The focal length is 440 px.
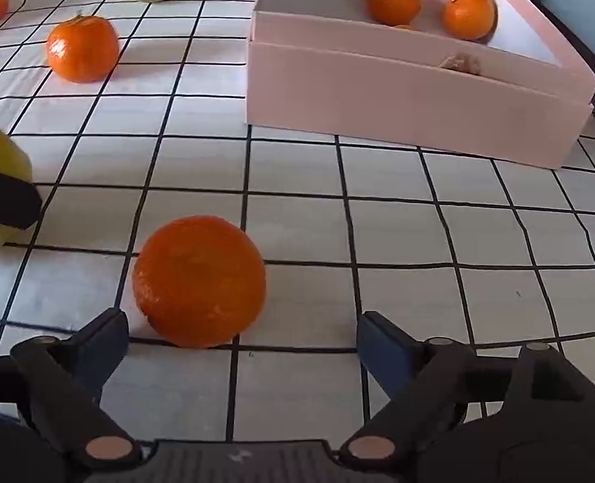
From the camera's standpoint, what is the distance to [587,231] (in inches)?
8.66

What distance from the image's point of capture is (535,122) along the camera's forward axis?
0.221 metres

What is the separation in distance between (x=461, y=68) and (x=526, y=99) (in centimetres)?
4.5

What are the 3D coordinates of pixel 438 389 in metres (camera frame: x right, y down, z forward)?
(0.025, 0.026, 0.073)

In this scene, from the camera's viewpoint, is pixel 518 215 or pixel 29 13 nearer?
pixel 518 215

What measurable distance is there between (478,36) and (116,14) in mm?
310

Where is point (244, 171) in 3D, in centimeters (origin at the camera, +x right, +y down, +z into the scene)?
(-2.6, -3.4, 21.6)

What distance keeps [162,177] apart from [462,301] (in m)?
0.150

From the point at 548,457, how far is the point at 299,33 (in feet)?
0.633

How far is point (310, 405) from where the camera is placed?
150 millimetres

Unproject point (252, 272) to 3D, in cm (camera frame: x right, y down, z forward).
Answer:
(-1.4, 1.0, 14.4)

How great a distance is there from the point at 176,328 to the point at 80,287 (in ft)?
0.182

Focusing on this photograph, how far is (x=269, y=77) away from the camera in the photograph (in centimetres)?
21.1

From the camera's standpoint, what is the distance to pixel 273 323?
168 millimetres

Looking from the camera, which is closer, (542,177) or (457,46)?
(457,46)

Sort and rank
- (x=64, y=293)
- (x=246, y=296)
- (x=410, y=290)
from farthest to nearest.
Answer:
(x=410, y=290) → (x=64, y=293) → (x=246, y=296)

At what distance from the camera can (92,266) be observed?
17.2 centimetres

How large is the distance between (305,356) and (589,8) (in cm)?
37.8

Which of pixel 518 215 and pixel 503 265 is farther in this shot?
pixel 518 215

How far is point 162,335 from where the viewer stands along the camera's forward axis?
0.146m

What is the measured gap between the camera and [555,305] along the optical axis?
0.186 metres

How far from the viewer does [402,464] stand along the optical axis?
0.058m

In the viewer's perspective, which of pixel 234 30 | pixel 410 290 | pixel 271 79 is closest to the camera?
pixel 410 290
